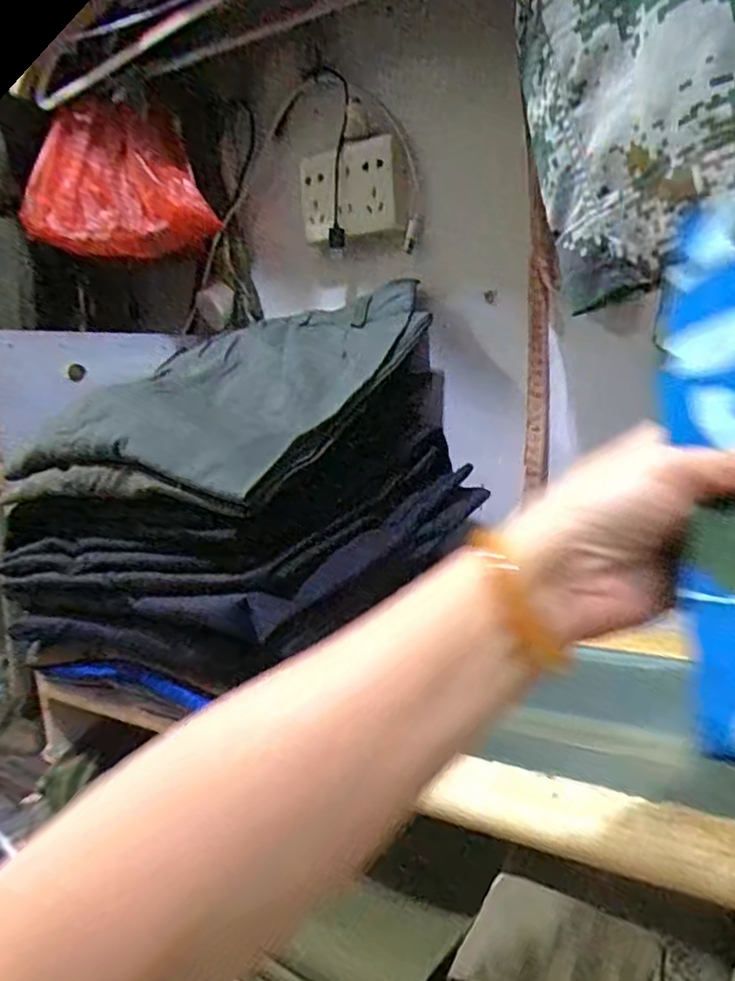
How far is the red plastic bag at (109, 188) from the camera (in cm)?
69.4
